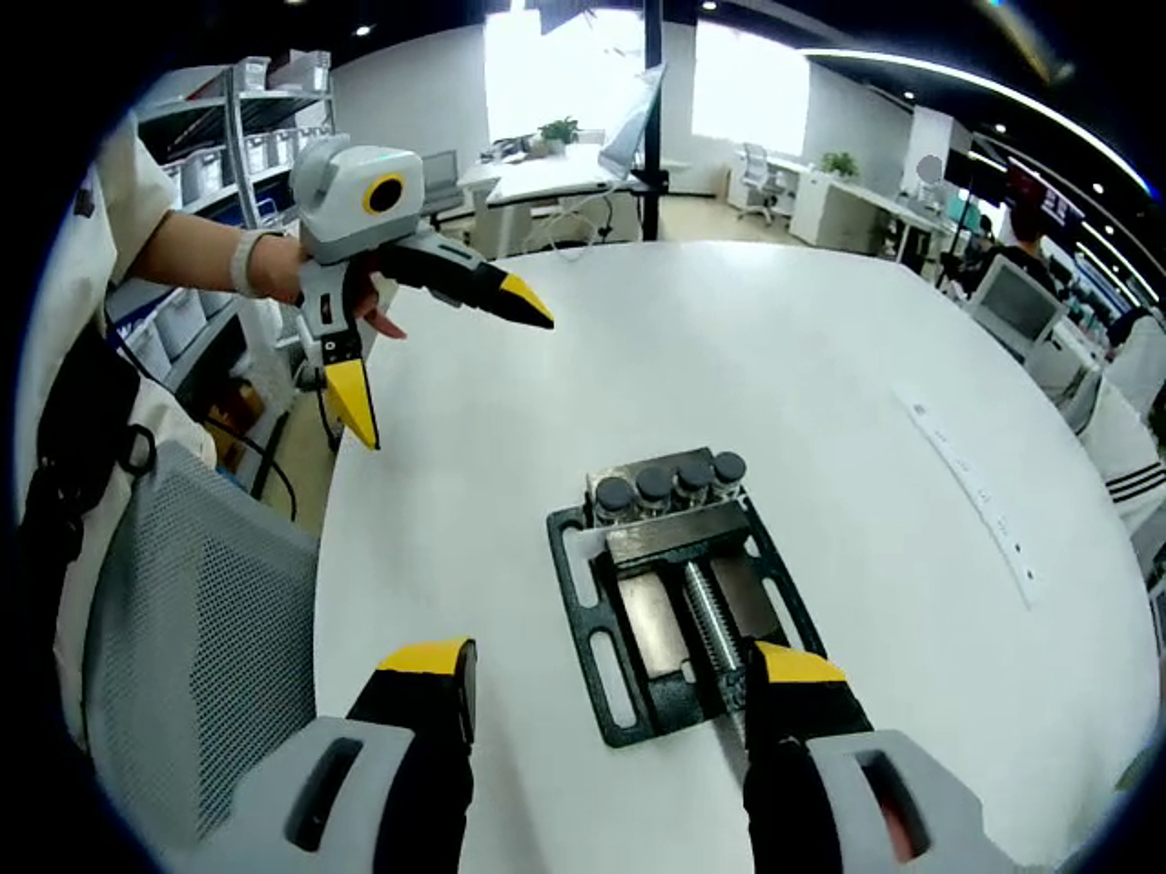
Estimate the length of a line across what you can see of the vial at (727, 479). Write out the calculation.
Real size ≈ 2.7 cm
Edges: (726, 499), (730, 451)
Size in pixels = sqrt((730 - 726)^2 + (499 - 451)^2) = 48 px
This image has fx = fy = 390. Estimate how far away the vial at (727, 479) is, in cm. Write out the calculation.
Depth = focal length * real size / size in pixels = 390 * 2.7 / 48 = 21.9 cm
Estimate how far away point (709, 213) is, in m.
3.190
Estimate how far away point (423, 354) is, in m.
0.384
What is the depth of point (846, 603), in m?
0.199
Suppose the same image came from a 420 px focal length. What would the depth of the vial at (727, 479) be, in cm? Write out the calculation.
Depth = focal length * real size / size in pixels = 420 * 2.7 / 48 = 23.6 cm
